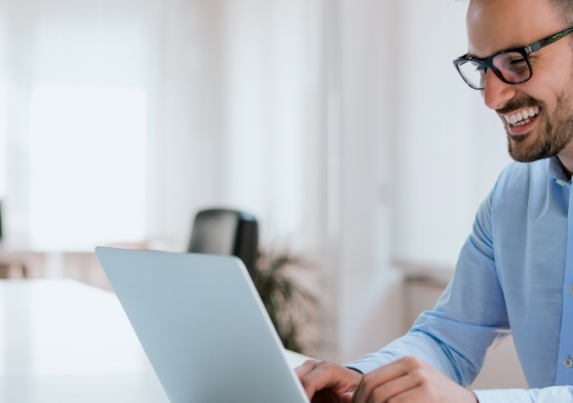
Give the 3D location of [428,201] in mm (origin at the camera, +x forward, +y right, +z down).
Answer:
(5329, 652, 2)

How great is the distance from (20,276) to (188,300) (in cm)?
420

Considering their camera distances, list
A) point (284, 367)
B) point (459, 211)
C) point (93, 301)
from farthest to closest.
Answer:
point (459, 211), point (93, 301), point (284, 367)

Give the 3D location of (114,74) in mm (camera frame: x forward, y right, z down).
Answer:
(5450, -800, -594)

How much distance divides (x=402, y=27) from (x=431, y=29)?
31cm

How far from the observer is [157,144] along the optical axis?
5505 millimetres

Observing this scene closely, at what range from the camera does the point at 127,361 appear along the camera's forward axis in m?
1.94

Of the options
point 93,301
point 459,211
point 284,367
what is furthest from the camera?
point 459,211

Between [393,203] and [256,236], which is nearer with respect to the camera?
[256,236]

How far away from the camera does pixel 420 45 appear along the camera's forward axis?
541 centimetres

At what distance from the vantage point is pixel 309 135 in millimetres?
5787

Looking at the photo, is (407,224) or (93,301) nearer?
(93,301)

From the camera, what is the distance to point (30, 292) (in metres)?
3.20

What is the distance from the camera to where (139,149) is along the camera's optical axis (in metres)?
5.46

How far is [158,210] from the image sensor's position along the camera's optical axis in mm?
5479

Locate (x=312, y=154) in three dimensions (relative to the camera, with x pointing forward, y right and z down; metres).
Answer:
(5.78, 0.13, -0.23)

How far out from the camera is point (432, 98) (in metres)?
5.28

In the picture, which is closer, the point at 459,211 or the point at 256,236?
the point at 256,236

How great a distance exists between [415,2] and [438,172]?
0.85 m

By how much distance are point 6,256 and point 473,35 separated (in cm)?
397

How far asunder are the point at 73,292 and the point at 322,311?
102 inches

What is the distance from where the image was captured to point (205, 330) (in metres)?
1.22

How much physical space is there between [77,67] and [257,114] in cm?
91
